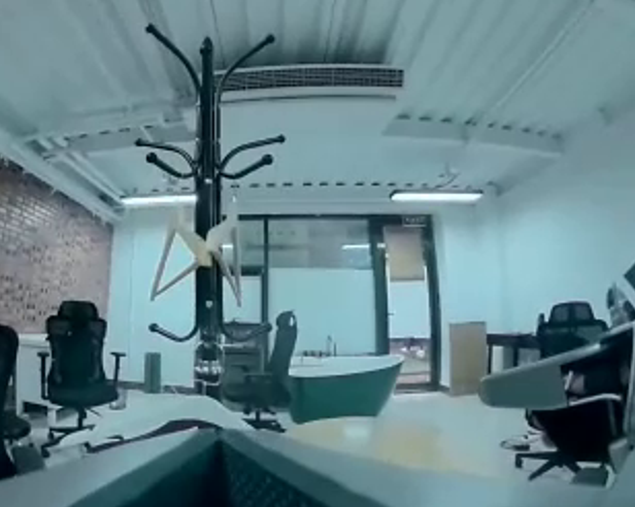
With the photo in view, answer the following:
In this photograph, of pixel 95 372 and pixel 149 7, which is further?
pixel 95 372

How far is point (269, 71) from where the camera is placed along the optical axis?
2.933 metres

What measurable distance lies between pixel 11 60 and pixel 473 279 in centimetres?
875.0

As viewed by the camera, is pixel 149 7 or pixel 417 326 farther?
pixel 417 326

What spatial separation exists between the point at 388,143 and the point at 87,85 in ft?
14.735

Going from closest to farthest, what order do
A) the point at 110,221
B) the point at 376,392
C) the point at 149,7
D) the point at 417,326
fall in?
the point at 149,7, the point at 376,392, the point at 110,221, the point at 417,326

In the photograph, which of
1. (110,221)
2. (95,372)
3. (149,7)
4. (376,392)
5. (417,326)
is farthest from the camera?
(417,326)

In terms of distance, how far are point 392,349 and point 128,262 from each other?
614.7 centimetres

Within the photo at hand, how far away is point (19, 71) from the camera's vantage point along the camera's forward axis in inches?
91.83

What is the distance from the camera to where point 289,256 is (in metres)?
7.058

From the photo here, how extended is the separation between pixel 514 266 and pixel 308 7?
6.146 metres

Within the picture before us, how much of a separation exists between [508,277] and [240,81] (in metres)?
6.451

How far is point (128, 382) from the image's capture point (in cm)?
555.1

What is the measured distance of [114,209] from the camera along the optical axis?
595.6cm

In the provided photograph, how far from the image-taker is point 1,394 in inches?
38.95

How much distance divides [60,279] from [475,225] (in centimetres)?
856.1

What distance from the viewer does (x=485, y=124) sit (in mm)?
4771

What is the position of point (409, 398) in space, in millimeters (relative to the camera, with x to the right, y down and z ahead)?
(1959, 2877, 6218)

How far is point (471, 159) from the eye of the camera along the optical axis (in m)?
5.766

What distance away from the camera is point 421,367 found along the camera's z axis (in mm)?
6989

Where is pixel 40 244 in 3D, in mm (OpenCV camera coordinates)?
(-4190, -200, 3633)

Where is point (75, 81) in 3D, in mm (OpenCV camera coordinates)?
(-2751, -2185, 2807)

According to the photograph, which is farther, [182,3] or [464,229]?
[464,229]
